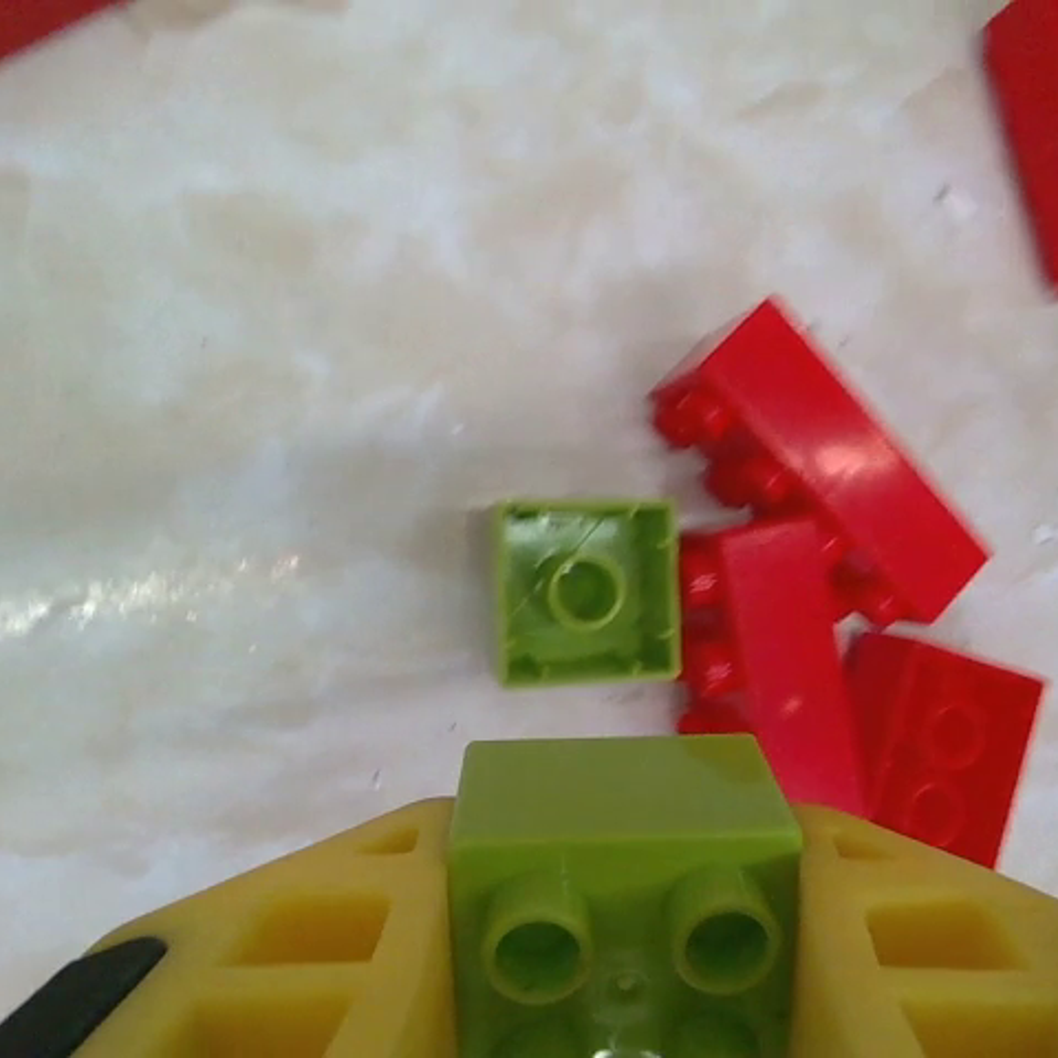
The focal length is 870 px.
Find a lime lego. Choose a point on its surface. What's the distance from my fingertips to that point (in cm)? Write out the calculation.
Where the fingertips would meet: pixel (623, 852), depth ≈ 9.4 cm
Lime lego: pixel (622, 821), depth ≈ 7.5 cm
Ahead = object depth − fingertip depth = 7.5 − 9.4 = -1.9 cm
Right of the fingertips ≈ 0.0 cm
Down from the fingertips ≈ -1.0 cm
Distance = √(ahead² + right² + down²) = √((-1.9)² + 0.0² + (-1.0)²) = 2.1 cm
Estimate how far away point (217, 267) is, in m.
0.156
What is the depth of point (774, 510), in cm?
16.0
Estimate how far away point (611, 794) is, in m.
0.079
